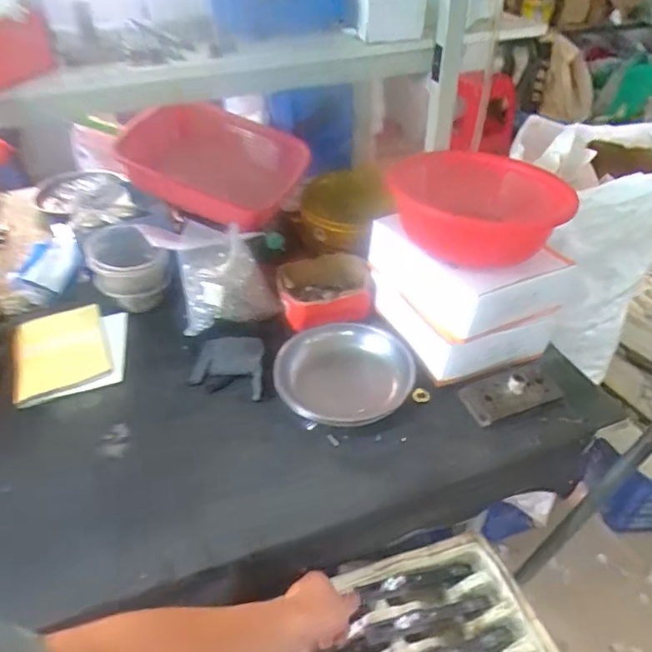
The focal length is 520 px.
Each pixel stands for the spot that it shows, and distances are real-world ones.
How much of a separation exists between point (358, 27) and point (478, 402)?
2.035 feet

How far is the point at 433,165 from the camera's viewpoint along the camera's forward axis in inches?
34.07

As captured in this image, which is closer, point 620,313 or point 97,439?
point 97,439

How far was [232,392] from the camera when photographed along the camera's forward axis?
31.69 inches

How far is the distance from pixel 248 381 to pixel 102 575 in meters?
0.320

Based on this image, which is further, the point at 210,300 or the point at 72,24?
the point at 210,300

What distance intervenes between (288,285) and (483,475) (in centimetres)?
43.8

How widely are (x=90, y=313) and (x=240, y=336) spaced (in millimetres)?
284

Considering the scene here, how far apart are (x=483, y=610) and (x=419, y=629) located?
0.104m

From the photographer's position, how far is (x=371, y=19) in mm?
827

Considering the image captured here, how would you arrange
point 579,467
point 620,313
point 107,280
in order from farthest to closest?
point 620,313 > point 107,280 > point 579,467

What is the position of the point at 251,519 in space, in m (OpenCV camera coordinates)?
(-0.095, 0.245, 0.653)

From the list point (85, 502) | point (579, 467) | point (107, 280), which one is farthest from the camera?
point (107, 280)

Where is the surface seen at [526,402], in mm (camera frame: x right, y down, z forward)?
(295, 112, 759)

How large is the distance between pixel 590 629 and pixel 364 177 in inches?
45.00

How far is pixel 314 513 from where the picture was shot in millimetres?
657

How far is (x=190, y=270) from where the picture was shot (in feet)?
2.797

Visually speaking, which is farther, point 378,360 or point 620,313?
point 620,313

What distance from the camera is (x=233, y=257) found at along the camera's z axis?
86.8 cm

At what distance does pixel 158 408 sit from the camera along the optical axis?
0.792m

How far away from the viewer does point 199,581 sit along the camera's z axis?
23.84 inches

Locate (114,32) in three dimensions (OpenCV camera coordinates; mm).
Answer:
(-248, -345, 606)

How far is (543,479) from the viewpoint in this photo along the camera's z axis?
2.533 ft
